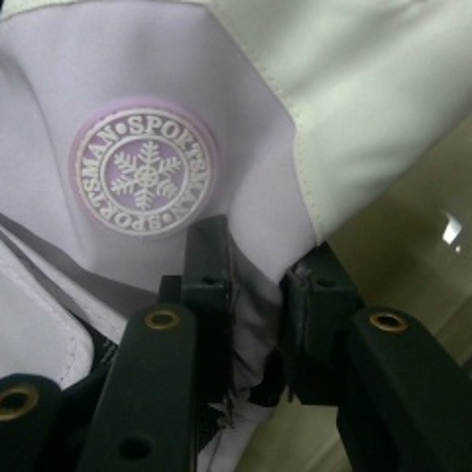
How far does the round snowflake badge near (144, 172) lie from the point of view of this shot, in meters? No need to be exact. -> I'd estimate 0.09 meters.
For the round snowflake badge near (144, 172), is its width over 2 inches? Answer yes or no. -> no
